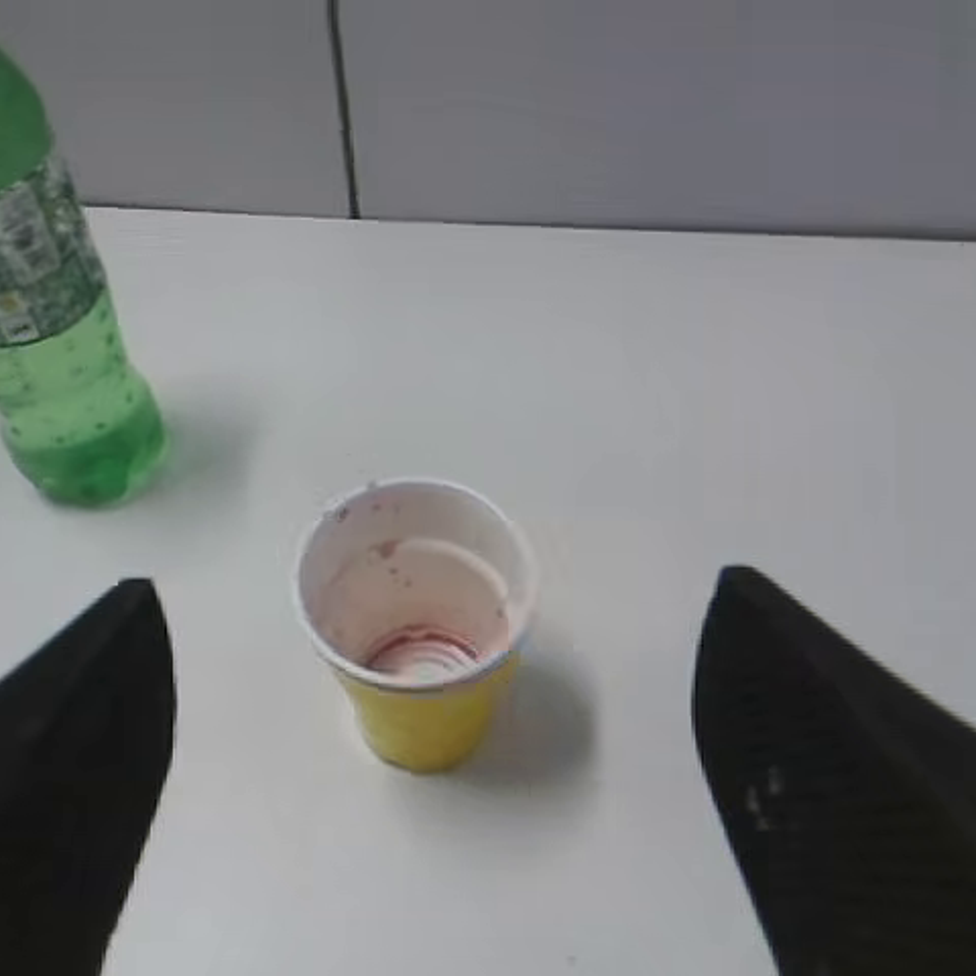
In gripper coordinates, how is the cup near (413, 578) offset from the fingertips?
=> Left: 5mm / down: 105mm / forward: 189mm
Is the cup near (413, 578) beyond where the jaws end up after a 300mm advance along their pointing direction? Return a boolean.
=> False
